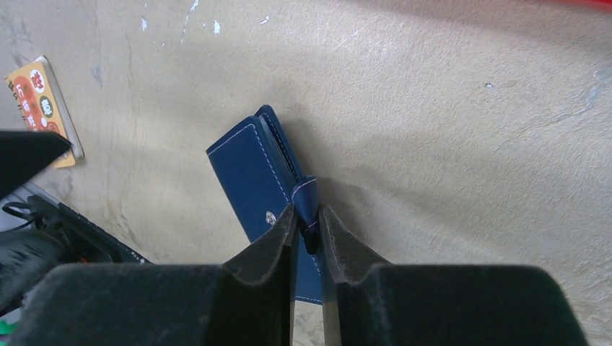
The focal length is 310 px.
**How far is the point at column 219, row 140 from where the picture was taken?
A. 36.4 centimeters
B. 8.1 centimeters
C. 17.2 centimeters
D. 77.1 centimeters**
C

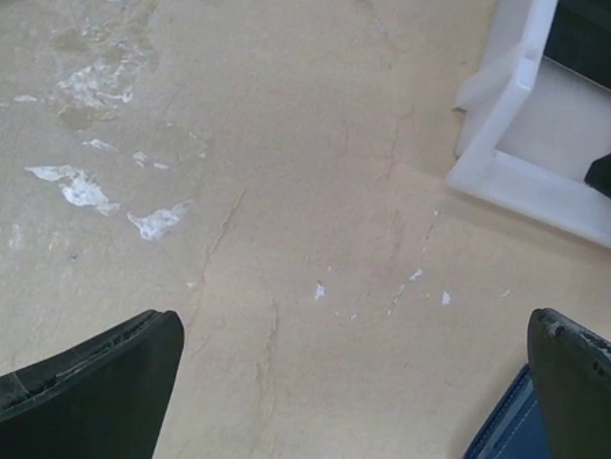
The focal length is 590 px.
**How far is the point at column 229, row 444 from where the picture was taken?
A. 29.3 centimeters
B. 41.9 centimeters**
A

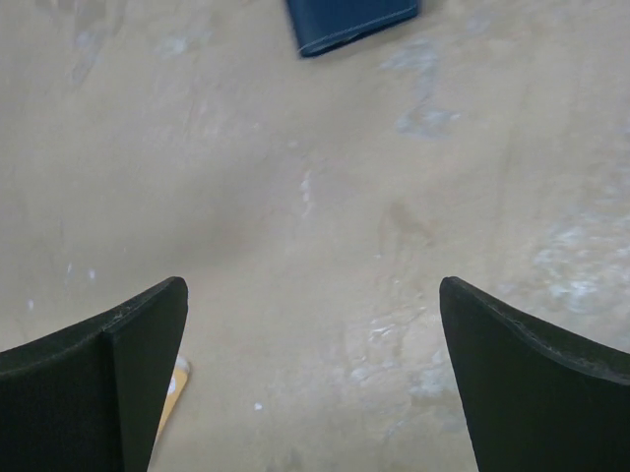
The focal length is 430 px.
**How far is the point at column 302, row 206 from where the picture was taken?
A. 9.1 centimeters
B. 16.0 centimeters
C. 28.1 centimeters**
C

